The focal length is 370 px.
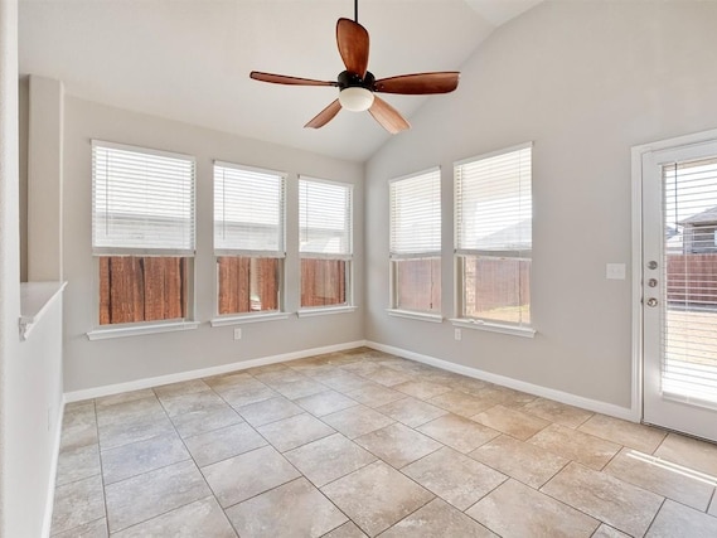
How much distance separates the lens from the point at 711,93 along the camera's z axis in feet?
8.31

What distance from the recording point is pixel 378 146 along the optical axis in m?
5.10

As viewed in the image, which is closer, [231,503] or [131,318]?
[231,503]

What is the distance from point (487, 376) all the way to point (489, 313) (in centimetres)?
66

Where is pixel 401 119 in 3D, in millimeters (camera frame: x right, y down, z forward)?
(327, -1140, 2806)

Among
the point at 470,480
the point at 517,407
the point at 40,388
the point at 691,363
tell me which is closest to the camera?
the point at 40,388

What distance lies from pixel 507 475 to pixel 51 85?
4.54 metres

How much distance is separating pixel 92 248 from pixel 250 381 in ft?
6.48

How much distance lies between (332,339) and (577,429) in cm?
314

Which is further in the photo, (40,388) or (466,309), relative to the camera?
(466,309)

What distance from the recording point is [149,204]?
377 cm

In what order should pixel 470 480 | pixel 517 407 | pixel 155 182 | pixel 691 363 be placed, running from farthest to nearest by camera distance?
pixel 155 182 > pixel 517 407 > pixel 691 363 > pixel 470 480

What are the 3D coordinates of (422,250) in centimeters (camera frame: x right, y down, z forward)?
(81, -24, 464)

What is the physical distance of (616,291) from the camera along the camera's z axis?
2989mm

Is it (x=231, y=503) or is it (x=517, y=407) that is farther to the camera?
(x=517, y=407)

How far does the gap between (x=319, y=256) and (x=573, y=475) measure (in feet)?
12.1

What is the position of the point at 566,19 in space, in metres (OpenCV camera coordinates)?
(1.82, -2.19, 3.22)

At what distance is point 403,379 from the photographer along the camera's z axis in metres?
3.96

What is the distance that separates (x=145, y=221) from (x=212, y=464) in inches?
99.2

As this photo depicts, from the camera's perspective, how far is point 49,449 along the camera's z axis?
80.1 inches

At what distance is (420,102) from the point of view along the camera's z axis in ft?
14.6

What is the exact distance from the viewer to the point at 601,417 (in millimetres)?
2998

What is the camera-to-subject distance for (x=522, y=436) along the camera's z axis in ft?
8.82
